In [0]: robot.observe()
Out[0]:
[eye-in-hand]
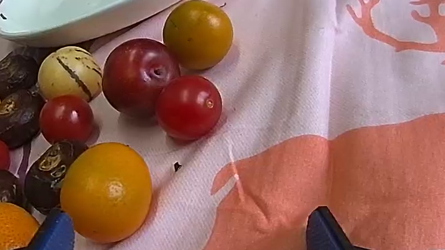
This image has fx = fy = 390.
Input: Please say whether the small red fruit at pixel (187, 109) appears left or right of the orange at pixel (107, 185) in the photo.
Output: right
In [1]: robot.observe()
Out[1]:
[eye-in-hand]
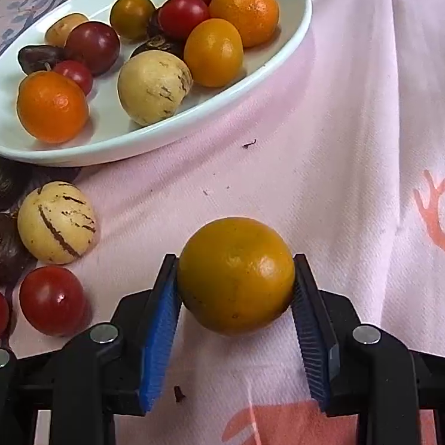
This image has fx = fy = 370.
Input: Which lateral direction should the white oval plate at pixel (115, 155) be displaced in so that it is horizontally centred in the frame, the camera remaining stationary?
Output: right
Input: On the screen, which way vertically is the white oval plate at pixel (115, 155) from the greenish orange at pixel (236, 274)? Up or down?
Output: up
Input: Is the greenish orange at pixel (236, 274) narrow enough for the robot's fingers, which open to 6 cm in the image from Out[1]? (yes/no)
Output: yes
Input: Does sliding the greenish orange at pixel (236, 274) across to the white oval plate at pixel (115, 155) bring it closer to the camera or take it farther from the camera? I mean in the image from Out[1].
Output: farther
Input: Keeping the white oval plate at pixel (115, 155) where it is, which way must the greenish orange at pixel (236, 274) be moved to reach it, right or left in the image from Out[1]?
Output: left
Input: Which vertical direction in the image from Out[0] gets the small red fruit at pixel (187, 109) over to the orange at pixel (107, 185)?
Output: down
